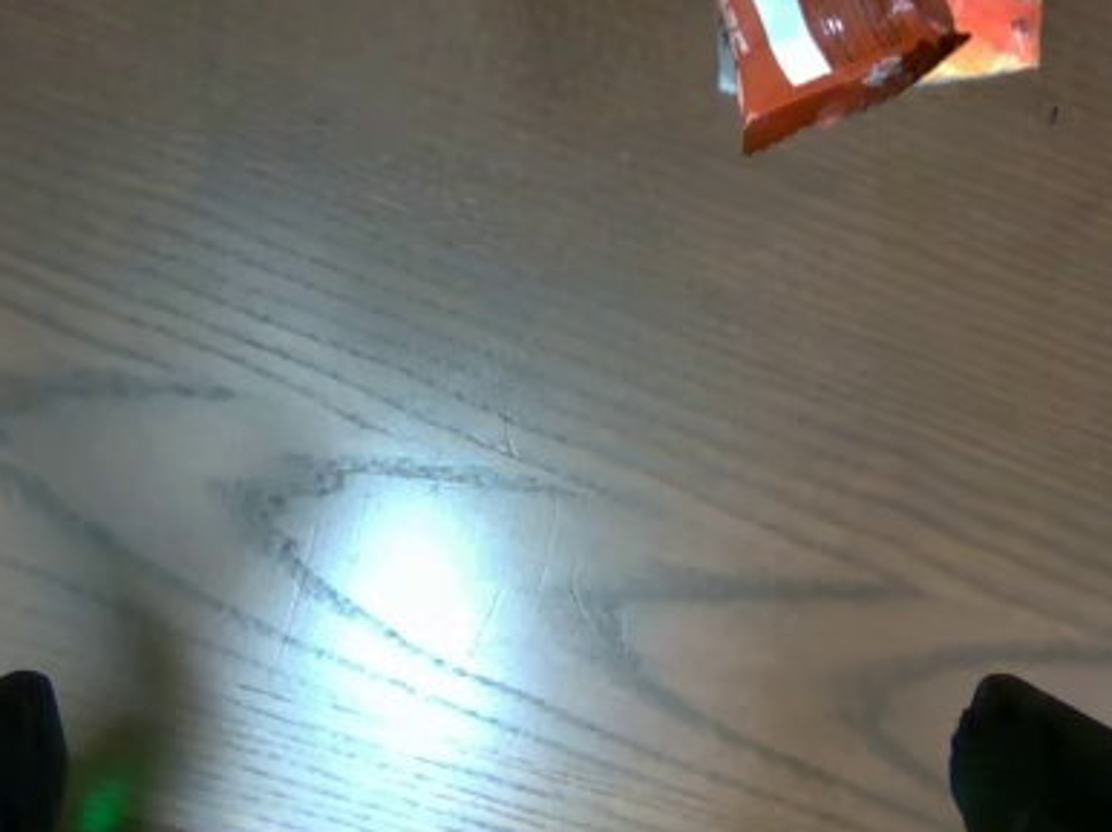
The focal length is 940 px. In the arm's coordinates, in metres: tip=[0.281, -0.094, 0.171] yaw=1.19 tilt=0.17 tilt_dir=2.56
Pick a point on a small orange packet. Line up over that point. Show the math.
Small orange packet: pixel (839, 33)
Spot straight below the gripper: (480, 330)
Offset right in the picture ≈ 0.076 m
Offset up in the picture ≈ 0.078 m
Picture right, in the arm's axes = (cos(yaw), sin(yaw)) = (cos(1.19), sin(1.19)) = (0.372, 0.928)
Picture up, in the arm's axes = (-sin(yaw), cos(yaw)) = (-0.928, 0.372)
Move = offset right × picture right + offset up × picture up = 0.076 × (0.372, 0.928) + 0.078 × (-0.928, 0.372) = (-0.044, 0.100) m
New position = tip + move = (0.281, -0.094) + (-0.044, 0.100) = (0.237, 0.006) m
Distance to move = √((-0.044)² + 0.100²) = 0.109 m
Lined up before moving (within 0.02 m)? 0.109 ≥ 0.02, so no
